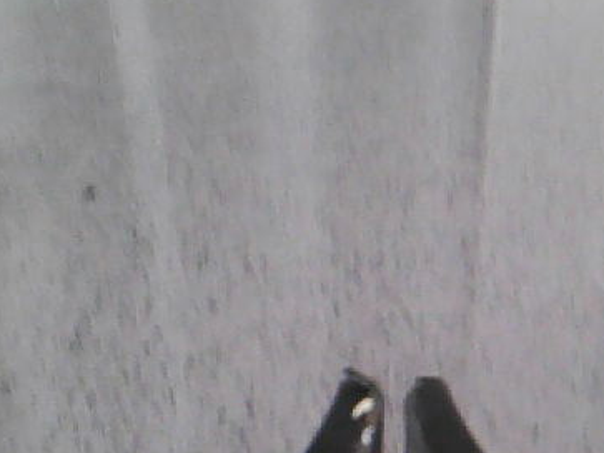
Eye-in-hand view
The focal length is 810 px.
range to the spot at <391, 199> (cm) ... 32
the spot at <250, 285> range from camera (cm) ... 27
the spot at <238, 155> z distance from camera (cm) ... 36
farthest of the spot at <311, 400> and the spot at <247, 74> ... spot at <247, 74>
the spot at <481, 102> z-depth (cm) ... 41
